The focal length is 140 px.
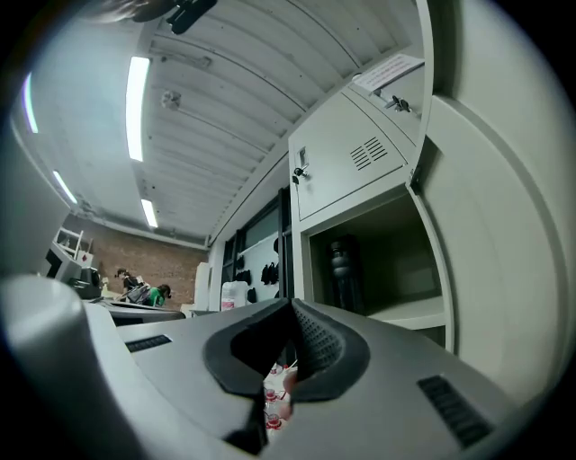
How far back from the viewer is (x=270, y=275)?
1.811 m

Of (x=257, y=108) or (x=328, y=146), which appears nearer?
(x=328, y=146)

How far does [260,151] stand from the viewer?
1.775 metres

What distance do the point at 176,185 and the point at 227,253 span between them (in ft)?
7.223

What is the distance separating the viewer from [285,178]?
6.088 feet

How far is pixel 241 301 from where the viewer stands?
4.520ft

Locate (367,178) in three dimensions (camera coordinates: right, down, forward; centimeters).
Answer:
(15.2, -10.4, 23.7)

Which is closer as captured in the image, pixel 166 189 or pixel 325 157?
pixel 325 157

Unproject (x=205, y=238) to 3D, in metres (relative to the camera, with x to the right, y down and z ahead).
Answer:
(-2.916, 0.256, 4.257)

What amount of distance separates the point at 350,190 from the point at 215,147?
2.124 meters

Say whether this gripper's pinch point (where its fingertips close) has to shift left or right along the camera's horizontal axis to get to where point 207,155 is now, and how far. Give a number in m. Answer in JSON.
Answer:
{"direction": "left", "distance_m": 1.243}

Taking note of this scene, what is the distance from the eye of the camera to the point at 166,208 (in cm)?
268.5

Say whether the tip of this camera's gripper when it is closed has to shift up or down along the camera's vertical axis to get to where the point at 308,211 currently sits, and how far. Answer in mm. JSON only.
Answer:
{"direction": "up", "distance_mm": 103}

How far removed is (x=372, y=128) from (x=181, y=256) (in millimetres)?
5347

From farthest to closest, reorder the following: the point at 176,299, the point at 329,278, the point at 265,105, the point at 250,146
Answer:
the point at 176,299 > the point at 250,146 > the point at 265,105 > the point at 329,278

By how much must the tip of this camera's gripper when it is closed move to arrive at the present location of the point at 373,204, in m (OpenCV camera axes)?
(0.164, -0.104, 0.127)

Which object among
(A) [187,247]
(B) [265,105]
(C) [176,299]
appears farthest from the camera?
(A) [187,247]

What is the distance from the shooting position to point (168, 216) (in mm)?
2955

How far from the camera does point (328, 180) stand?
1.041 ft

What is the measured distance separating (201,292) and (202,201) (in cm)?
241.2

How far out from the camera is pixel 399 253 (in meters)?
0.472

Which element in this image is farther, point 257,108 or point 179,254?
point 179,254

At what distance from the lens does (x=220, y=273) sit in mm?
3501

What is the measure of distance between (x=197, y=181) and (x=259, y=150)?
1.340 m

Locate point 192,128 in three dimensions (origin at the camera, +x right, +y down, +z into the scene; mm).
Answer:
(-1278, -1336, 1297)

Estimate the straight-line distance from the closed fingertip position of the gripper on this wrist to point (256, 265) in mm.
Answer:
2277

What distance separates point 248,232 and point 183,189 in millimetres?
1661
